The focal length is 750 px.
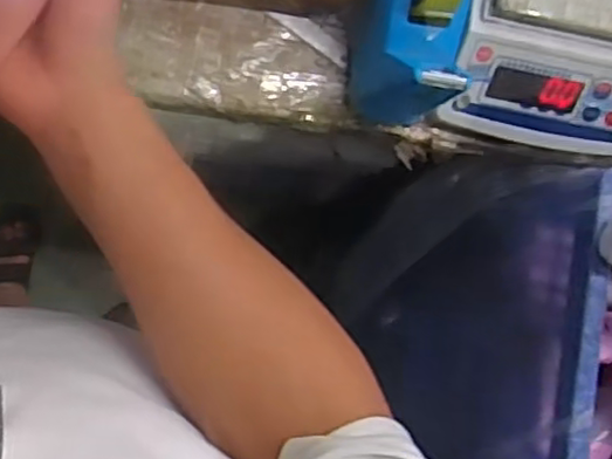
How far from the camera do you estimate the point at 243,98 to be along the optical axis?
57.3 cm

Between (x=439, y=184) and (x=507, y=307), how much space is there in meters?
0.129

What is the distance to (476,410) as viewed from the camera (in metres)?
0.688

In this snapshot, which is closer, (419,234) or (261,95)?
(261,95)

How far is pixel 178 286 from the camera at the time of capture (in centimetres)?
35.1

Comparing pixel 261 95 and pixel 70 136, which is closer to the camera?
pixel 70 136

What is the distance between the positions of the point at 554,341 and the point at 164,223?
359 millimetres

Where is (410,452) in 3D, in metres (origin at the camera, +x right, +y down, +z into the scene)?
(0.044, 0.096, 0.347)

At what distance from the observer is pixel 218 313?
34.6 cm

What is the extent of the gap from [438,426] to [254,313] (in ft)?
1.418

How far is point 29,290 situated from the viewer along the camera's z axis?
1126 millimetres

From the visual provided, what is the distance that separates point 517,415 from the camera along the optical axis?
2.094 feet

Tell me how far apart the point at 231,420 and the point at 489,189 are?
0.384 m

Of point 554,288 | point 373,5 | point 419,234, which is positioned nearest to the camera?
point 373,5

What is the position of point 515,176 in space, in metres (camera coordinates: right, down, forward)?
(0.173, -0.047, 0.645)

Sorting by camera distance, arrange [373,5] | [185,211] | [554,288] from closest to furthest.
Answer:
1. [185,211]
2. [373,5]
3. [554,288]

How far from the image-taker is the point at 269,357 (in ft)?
1.140

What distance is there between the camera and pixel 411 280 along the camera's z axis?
2.452 ft

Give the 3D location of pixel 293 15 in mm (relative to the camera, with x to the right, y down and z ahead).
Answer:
(-11, -173, 587)

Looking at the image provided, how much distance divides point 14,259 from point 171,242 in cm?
87.2

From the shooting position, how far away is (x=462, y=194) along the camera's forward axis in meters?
0.692

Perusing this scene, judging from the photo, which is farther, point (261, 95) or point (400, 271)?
point (400, 271)

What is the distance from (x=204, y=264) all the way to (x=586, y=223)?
334 mm
